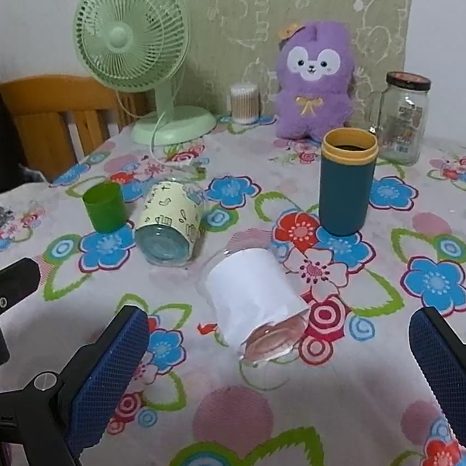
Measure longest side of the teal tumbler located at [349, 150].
12.1 cm.
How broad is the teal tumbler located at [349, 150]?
5.5 cm.
